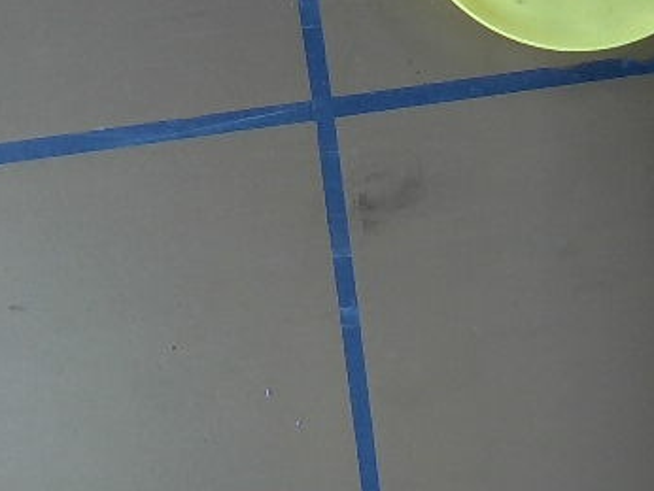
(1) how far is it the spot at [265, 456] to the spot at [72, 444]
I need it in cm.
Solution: Around 10.1 centimeters, point to point.
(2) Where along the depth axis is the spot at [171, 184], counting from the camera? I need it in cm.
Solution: I'd say 43.7 centimeters.
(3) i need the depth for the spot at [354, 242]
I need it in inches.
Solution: The spot at [354, 242] sits about 17.6 inches away.
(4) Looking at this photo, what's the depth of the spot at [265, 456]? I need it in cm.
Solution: Maybe 46.0 centimeters.
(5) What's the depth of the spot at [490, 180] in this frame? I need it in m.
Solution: It's about 0.449 meters away.
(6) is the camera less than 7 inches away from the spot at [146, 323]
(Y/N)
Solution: N
